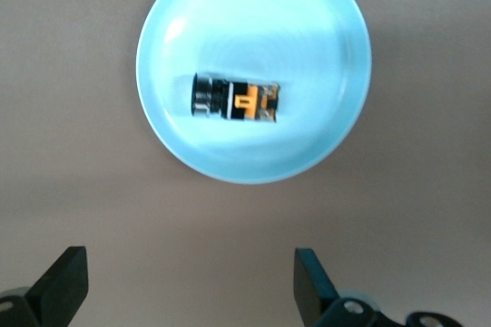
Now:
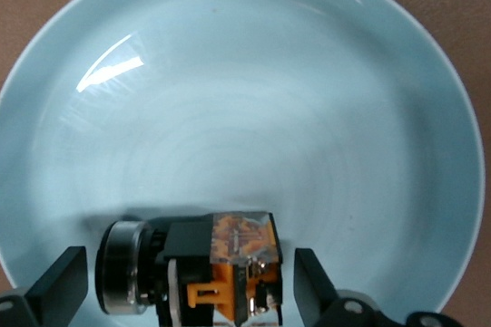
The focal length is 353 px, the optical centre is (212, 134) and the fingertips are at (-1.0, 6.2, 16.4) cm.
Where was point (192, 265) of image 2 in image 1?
[239, 87]
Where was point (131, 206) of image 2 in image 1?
[203, 72]
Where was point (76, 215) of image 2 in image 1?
[173, 75]
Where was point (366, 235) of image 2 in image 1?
[317, 99]
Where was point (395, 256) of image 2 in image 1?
[329, 112]
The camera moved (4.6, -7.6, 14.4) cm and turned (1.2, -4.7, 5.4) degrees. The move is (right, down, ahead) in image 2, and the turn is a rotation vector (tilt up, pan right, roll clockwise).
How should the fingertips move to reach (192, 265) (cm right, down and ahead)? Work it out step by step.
In image 1: (239, 87)
Lens distortion: small
Without the rotation = (239, 87) rotated by (-1.2, 4.7, -5.4) degrees = (264, 90)
Shift in y = 90 - 265 = -175 px
Pixels from centre = 90 - 134 = -44 px
Depth = (focal length · move down - pixels from centre · move ahead) / shift = (353 · (-7.6) - (-44) · 14.4) / (-175) = (-2682.8 - (-633.6)) / (-175) = -2049.2 / (-175) = 11.7 cm
Right of the camera = (x - centre x) · depth / focal length = (192 - 212) · 11.7 / 353 = -0.7 cm
Down from the camera = (y - centre y) · depth / focal length = (265 - 134) · 11.7 / 353 = 4.3 cm
Offset = (right, down, depth) - fingertips = (-0.7, 4.3, 11.7) - (-1.0, 6.2, 16.4) = (0.3, -1.9, -4.7) cm
Between the fingers? no
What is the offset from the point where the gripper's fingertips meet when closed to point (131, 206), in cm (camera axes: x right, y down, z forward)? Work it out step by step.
In image 1: (203, 72)
Lens distortion: small
Without the rotation = (203, 72) rotated by (-1.2, 4.7, -5.4) degrees = (226, 79)
Shift in y = 79 - 206 = -127 px
Pixels from centre = 79 - 134 = -55 px
Depth = (focal length · move down - pixels from centre · move ahead) / shift = (353 · (-7.6) - (-55) · 14.4) / (-127) = (-2682.8 - (-792)) / (-127) = -1890.8 / (-127) = 14.9 cm
Right of the camera = (x - centre x) · depth / focal length = (131 - 212) · 14.9 / 353 = -3.4 cm
Down from the camera = (y - centre y) · depth / focal length = (206 - 134) · 14.9 / 353 = 3.0 cm
Offset = (right, down, depth) - fingertips = (-3.4, 3.0, 14.9) - (-1.0, 6.2, 16.4) = (-2.4, -3.2, -1.5) cm
Between the fingers? no
